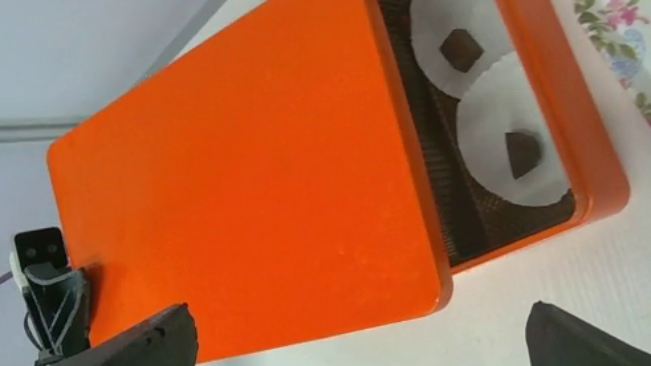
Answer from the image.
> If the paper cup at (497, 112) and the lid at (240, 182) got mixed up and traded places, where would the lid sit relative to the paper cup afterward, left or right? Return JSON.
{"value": "right"}
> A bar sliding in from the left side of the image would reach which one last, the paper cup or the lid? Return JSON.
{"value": "the paper cup"}
